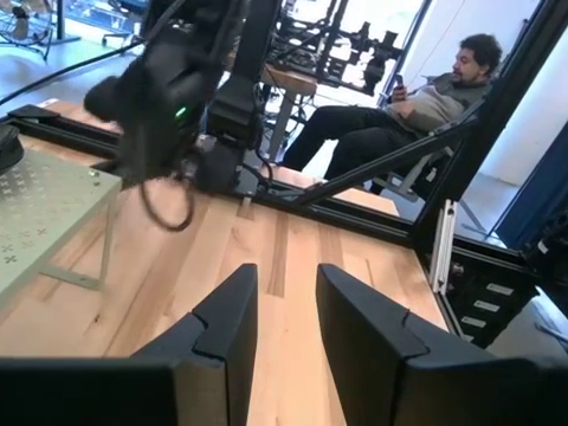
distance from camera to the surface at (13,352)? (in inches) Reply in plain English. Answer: The depth of the surface at (13,352) is 12.1 inches.
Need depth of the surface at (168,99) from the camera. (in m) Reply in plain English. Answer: The camera is separated from the surface at (168,99) by 0.310 meters.
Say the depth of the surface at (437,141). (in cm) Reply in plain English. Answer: Relative to the camera, the surface at (437,141) sits at a depth of 59.3 centimeters.
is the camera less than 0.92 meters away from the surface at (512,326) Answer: No
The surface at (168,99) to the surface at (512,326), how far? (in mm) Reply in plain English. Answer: The actual distance between the surface at (168,99) and the surface at (512,326) is close to 2455 millimeters.
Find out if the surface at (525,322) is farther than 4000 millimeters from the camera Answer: No
